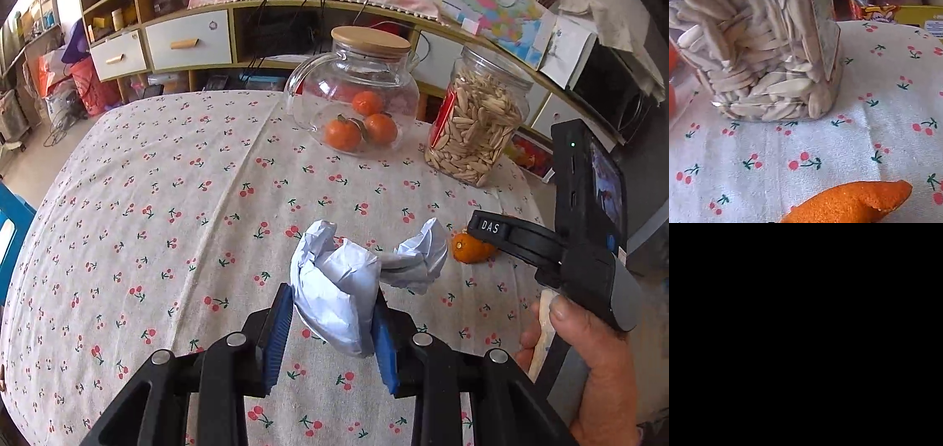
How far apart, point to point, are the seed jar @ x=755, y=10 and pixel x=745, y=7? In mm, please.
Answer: 5 mm.
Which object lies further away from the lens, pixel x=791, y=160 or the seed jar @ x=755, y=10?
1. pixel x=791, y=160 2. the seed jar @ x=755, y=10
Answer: 1. pixel x=791, y=160
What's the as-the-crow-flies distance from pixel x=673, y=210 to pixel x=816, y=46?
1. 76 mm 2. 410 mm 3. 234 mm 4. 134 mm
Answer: 4. 134 mm
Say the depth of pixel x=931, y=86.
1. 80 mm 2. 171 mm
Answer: 2. 171 mm
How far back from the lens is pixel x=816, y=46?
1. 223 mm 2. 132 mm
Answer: 2. 132 mm
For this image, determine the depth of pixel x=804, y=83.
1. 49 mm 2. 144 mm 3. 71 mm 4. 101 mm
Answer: 2. 144 mm
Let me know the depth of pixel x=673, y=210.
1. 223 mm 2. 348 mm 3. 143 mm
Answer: 3. 143 mm
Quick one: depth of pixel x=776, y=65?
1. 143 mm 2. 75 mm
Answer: 1. 143 mm
